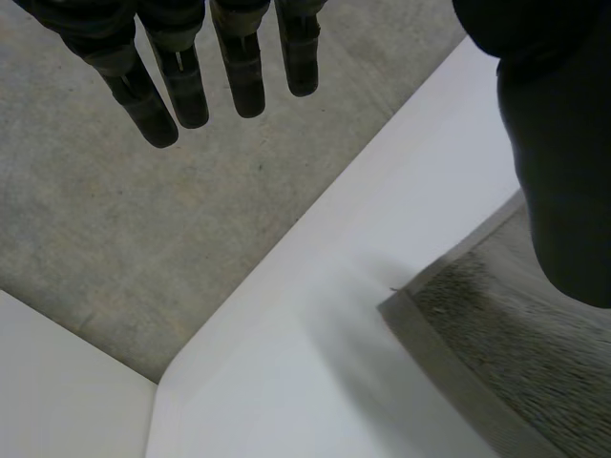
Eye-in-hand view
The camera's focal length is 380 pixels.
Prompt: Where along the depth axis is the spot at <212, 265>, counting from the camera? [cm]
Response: 57.9 centimetres

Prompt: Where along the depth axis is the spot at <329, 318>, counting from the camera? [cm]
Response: 33.0 centimetres

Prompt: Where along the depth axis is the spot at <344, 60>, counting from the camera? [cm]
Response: 56.7 centimetres

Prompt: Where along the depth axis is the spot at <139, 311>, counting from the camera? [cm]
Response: 56.4 centimetres

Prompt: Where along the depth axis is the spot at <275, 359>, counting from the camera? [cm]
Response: 35.4 centimetres

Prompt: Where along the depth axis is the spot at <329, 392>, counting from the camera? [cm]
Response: 26.7 centimetres

